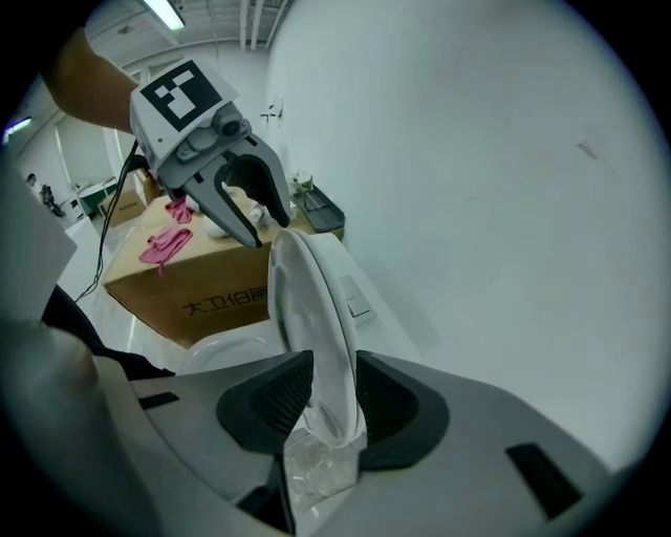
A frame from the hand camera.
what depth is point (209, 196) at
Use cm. 11.6 centimetres
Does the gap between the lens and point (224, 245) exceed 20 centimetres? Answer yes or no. yes
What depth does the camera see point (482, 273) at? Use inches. 7.6 inches
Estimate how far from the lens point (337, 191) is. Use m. 0.516 metres
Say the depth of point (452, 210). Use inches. 8.5 inches
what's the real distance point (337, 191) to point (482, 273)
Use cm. 47.9 centimetres
